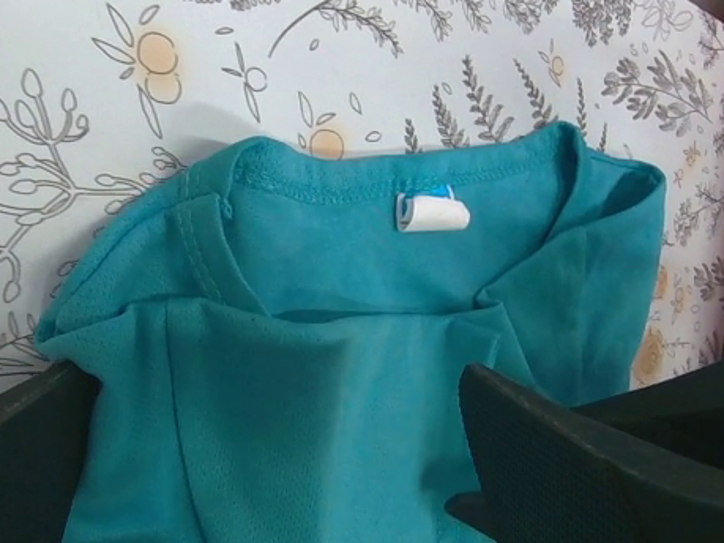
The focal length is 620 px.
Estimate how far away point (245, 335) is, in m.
0.16
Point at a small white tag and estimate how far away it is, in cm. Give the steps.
Position in the image: (429, 210)
Endpoints: (432, 190), (432, 231)
Size in pixels = 231 − 190 = 41 px
Real size ≈ 1.4 cm
Distance from the camera = focal length × real size ÷ size in pixels = 620 × 1.4 ÷ 41 = 21.2 cm
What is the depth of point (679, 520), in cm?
6.7
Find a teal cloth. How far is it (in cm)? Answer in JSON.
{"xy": [279, 341], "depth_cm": 16.1}
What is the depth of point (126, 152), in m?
0.15
